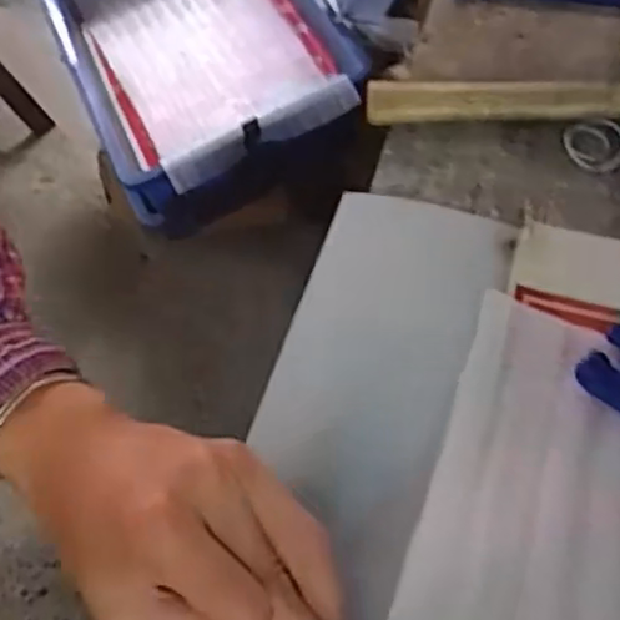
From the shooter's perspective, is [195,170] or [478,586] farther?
[195,170]

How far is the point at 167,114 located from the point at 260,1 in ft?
0.689

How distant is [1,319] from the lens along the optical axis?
33.5 centimetres

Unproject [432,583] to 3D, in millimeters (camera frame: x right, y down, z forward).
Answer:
(44, 97, 301)

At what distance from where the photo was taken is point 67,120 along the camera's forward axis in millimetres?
1265

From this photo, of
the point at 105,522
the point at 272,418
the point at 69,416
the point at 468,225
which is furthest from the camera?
the point at 468,225

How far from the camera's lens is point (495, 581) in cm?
30.4

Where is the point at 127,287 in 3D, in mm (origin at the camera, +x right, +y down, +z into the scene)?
(-254, -32, 1156)

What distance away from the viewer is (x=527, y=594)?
0.302m

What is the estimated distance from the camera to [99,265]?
1.180 meters

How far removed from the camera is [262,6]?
1013 millimetres

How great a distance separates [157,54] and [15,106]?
0.374 meters

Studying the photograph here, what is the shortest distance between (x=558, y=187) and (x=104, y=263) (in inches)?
34.06

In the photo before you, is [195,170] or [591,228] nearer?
[591,228]

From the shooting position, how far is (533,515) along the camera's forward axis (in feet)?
1.057

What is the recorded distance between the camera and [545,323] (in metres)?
0.371

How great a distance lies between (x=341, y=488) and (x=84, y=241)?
3.103ft

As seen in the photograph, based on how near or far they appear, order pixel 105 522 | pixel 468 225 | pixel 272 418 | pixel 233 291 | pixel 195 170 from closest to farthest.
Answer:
pixel 105 522
pixel 272 418
pixel 468 225
pixel 195 170
pixel 233 291

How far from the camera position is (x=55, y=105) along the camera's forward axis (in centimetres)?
127.1

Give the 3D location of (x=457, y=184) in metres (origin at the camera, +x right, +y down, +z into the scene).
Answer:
(0.075, -0.064, 0.421)

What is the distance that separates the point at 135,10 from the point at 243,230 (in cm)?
31.3

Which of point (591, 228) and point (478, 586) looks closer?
point (478, 586)

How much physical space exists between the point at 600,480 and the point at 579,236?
0.121 metres
